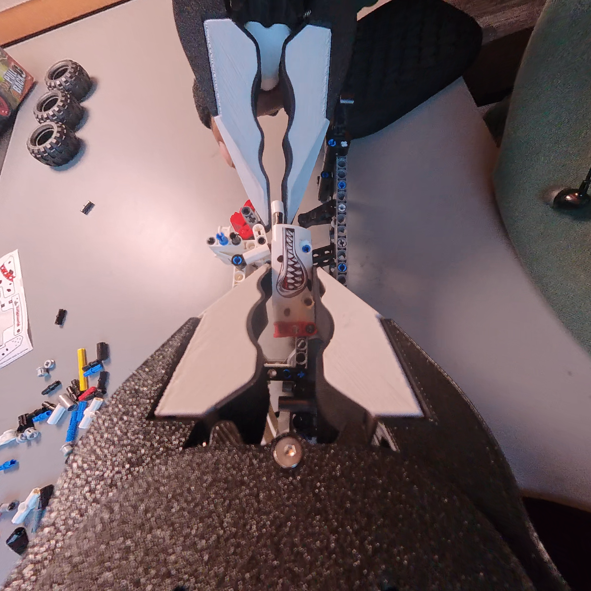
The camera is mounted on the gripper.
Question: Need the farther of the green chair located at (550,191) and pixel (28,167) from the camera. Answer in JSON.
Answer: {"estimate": "pixel (28,167)"}

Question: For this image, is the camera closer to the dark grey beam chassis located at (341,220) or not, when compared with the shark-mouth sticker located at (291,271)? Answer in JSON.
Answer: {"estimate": false}

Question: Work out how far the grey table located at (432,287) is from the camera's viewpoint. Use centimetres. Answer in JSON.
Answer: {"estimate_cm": 19.8}

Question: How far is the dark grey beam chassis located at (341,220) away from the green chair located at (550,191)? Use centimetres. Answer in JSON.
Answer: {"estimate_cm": 14.2}

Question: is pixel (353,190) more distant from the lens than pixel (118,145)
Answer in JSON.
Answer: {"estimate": false}

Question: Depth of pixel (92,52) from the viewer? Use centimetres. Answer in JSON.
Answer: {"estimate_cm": 38.5}

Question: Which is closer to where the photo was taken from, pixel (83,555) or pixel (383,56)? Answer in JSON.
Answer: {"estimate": "pixel (83,555)"}

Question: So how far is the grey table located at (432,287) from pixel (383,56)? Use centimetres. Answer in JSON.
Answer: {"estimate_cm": 24.0}

